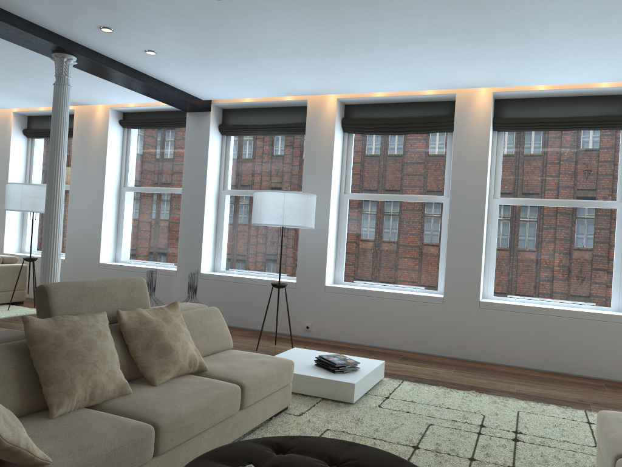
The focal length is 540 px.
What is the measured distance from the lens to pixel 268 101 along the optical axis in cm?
707

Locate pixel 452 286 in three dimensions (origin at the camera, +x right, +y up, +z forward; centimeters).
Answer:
(161, -60, 610)

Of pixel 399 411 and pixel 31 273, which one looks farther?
pixel 31 273

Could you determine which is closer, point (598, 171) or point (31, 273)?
point (598, 171)

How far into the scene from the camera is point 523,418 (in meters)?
4.02

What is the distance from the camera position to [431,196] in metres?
6.58

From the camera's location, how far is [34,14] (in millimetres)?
4547

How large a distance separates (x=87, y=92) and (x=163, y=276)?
268 cm

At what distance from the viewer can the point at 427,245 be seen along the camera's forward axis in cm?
655

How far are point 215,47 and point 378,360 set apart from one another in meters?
3.29

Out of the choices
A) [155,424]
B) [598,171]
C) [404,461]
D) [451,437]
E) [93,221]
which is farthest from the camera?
[93,221]

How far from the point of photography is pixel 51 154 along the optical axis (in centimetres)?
525

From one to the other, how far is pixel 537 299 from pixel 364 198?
2353 mm

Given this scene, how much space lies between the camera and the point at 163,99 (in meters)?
6.87

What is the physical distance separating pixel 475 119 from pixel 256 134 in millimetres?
2949

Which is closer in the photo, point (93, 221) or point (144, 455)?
point (144, 455)

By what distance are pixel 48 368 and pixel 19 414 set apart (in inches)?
8.7

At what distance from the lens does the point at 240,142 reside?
763cm

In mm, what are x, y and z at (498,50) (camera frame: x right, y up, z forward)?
(1644, 1596, 4710)

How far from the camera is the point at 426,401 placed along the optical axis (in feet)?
14.1

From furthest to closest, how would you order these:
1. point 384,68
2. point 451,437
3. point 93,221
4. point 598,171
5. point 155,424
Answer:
1. point 93,221
2. point 598,171
3. point 384,68
4. point 451,437
5. point 155,424

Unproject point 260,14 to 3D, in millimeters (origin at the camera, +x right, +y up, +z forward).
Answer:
(-395, 1728, 4250)

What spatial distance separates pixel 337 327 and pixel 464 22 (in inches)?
150
